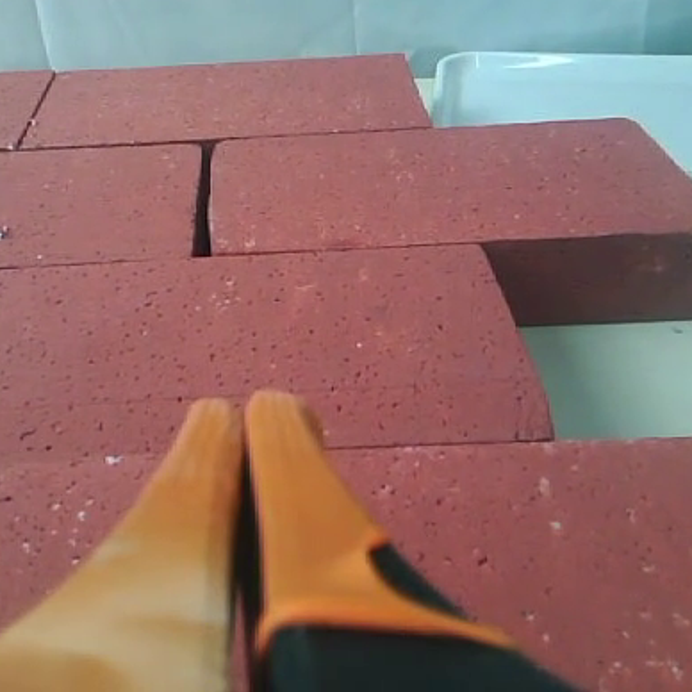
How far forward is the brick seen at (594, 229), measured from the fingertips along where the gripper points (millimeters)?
269

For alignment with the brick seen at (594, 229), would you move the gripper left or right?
right

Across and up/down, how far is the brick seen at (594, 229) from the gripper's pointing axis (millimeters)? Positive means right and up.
(158, -67)

